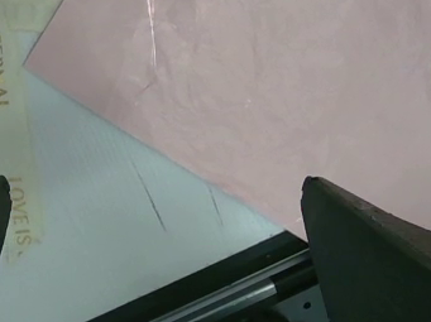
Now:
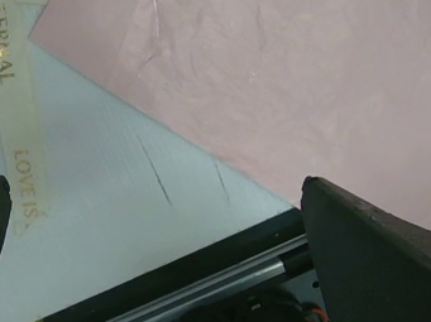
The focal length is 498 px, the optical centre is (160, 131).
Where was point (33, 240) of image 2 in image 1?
[26, 267]
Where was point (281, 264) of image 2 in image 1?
[272, 286]
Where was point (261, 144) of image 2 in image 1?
[255, 169]
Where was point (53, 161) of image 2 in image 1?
[47, 188]
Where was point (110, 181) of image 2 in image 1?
[105, 207]
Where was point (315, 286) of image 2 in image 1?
[306, 305]
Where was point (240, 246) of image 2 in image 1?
[233, 269]
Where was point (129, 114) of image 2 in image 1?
[125, 141]
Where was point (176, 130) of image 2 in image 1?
[171, 157]
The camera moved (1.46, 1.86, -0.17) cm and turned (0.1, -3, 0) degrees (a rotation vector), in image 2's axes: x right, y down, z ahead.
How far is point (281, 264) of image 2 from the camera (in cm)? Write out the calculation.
In image 1: (272, 286)
Lens distortion: small
Corrected for the turn = (272, 286) rotated by (-0.1, 3, 0) degrees = (300, 289)
Disparity in y = 289 - 264 = 25 px
Pixels from centre = 289 - 131 = 158 px
Depth = (focal length · move down - pixels from centre · move ahead) / disparity = (498 · 1.86 - 158 · (-0.17)) / 25 = (926.28 - (-26.86)) / 25 = 953.14 / 25 = 38.1 cm
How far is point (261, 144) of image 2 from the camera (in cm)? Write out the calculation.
In image 1: (255, 169)
Lens distortion: small
Corrected for the turn = (255, 169) rotated by (-0.1, 3, 0) degrees = (282, 170)
Disparity in y = 170 - 144 = 26 px
Pixels from centre = 170 - 131 = 39 px
Depth = (focal length · move down - pixels from centre · move ahead) / disparity = (498 · 1.86 - 39 · (-0.17)) / 26 = (926.28 - (-6.63)) / 26 = 932.91 / 26 = 35.9 cm
